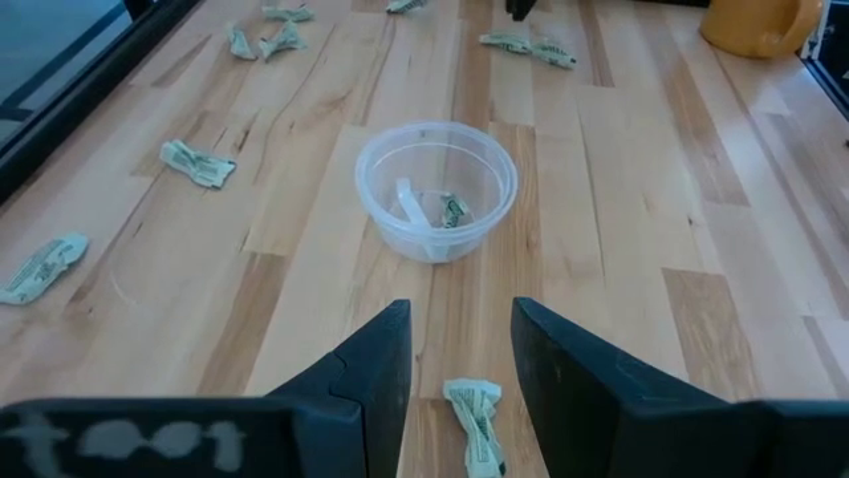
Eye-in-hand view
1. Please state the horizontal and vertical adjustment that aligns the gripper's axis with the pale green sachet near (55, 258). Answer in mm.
258 mm left, 50 mm down.
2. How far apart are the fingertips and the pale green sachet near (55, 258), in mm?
Roughly 309 mm.
